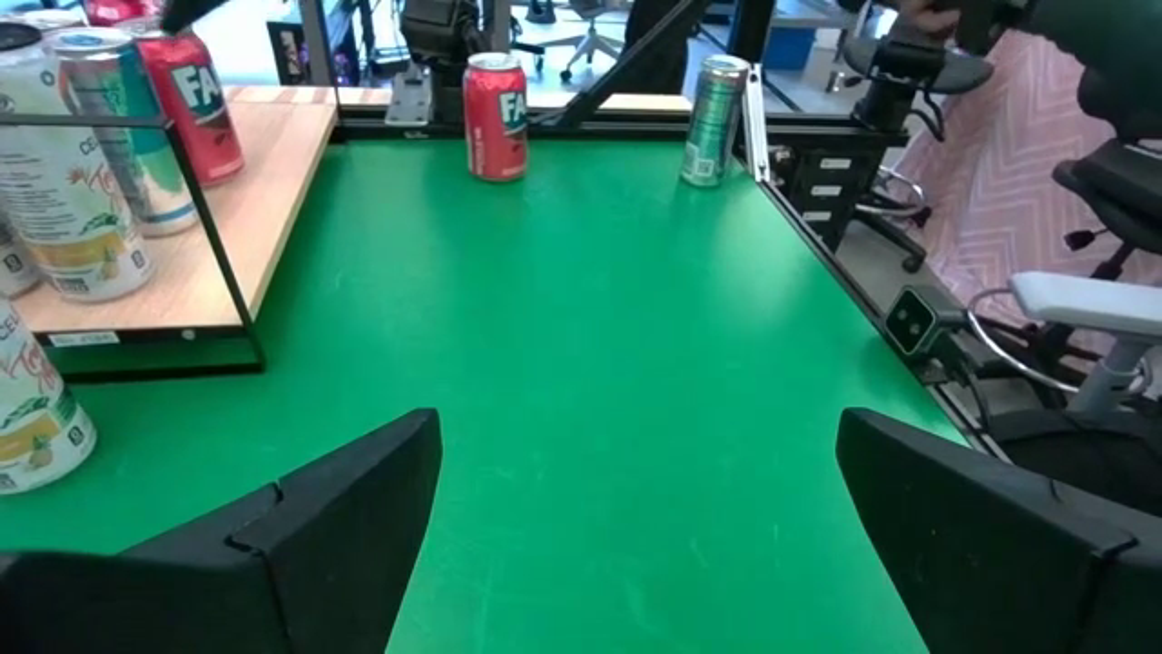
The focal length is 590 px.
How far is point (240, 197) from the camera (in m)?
0.509
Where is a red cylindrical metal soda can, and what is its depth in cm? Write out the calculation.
Position in the image: (494, 75)
Endpoints: (493, 53), (496, 180)
Span in the image = sqrt((496 - 493)^2 + (180 - 53)^2) = 127 px
Real span ≈ 12.9 cm
Distance from the camera = focal length * real span / span in the image = 590 * 12.9 / 127 = 59.9 cm
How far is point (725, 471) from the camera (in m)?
0.382
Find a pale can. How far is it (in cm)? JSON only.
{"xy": [46, 426], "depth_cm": 31.8}
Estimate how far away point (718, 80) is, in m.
0.624
